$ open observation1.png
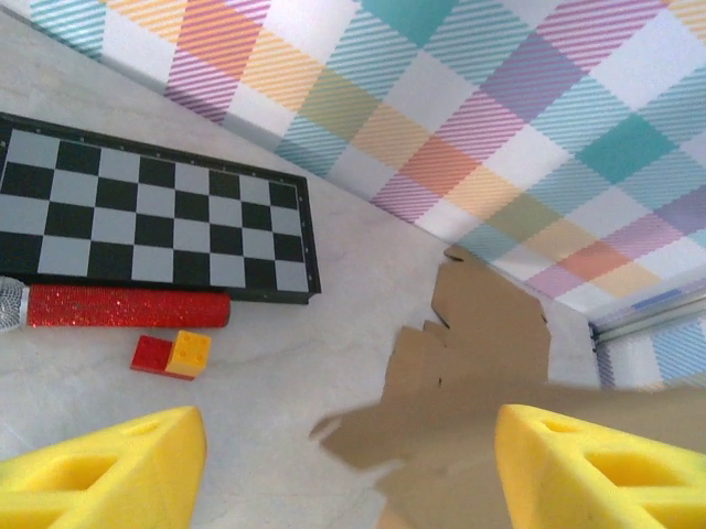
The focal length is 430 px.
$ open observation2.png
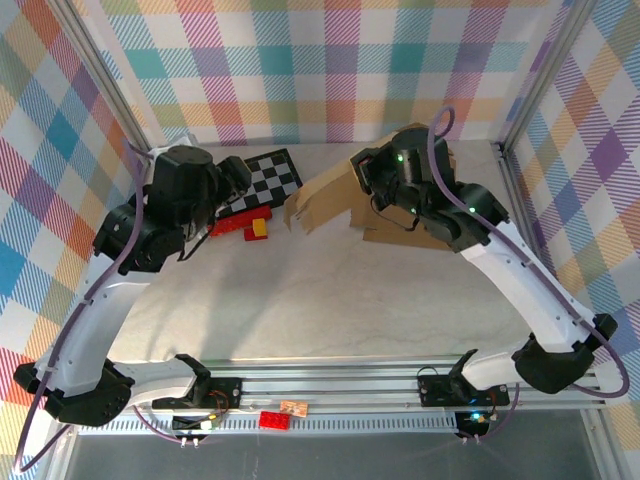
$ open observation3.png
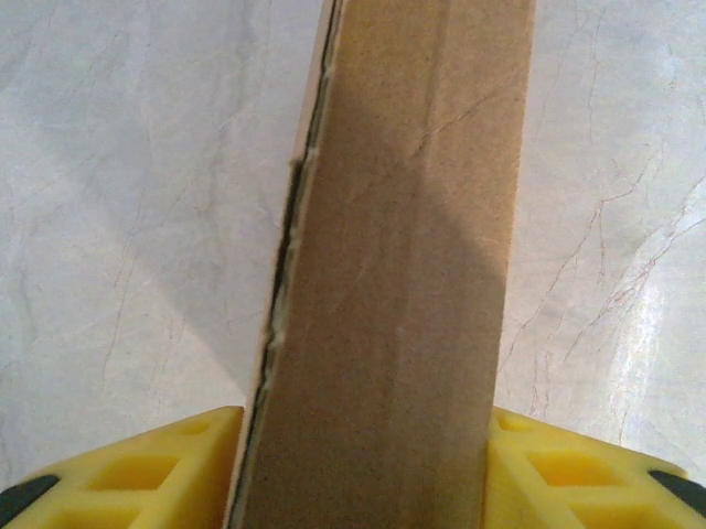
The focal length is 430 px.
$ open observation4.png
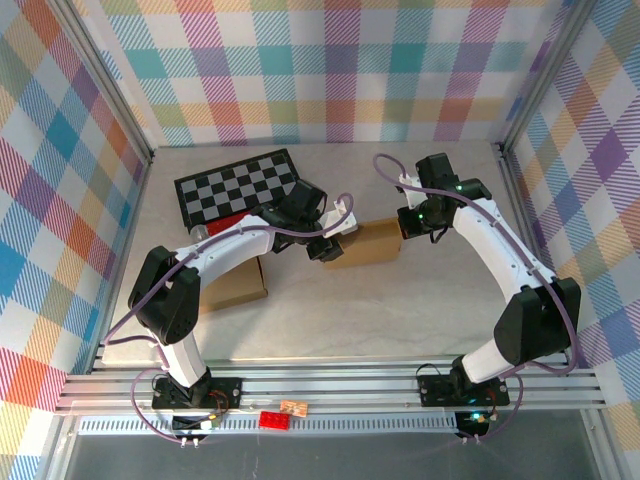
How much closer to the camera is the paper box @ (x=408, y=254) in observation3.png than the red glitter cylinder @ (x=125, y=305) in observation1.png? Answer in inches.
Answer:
14.0
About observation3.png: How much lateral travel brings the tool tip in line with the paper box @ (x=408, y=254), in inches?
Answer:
0.4 to the right
